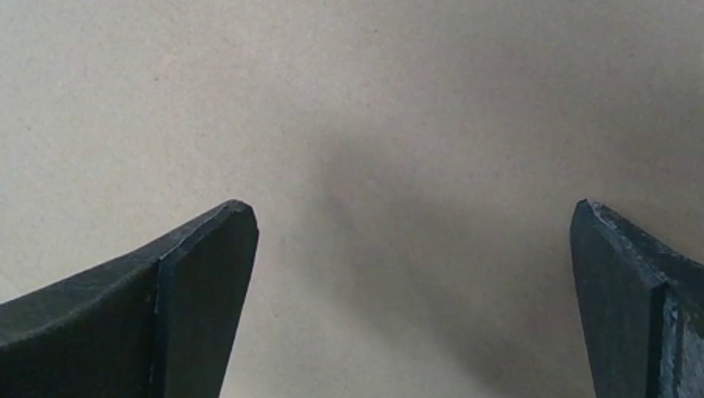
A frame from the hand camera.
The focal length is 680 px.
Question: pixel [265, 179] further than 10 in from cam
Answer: no

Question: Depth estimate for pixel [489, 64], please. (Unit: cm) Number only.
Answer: 15.6

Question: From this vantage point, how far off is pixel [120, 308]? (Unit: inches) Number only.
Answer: 3.7

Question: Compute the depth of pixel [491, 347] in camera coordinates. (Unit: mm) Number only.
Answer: 166

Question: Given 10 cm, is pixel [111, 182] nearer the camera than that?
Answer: no

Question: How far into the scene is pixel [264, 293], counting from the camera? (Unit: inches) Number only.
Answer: 7.7

